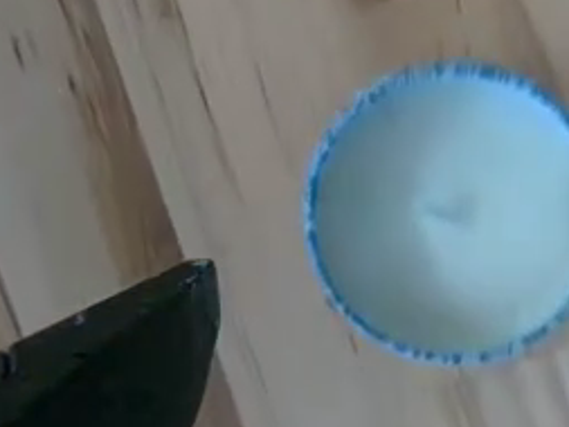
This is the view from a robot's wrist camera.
The point at <70, 23> sits 18.4 cm from the camera.
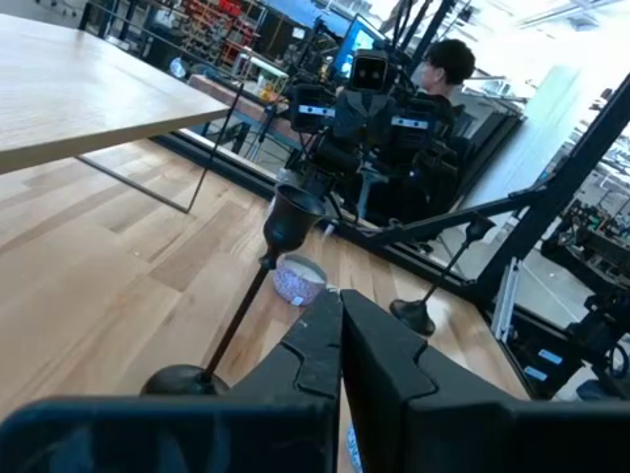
The point at <61, 352> sits 25.5 cm from the camera.
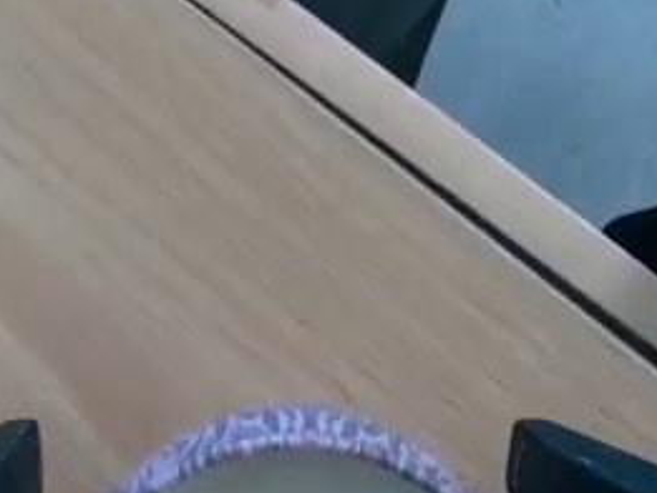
The point at <497, 13> sits 121.0 cm from the camera.
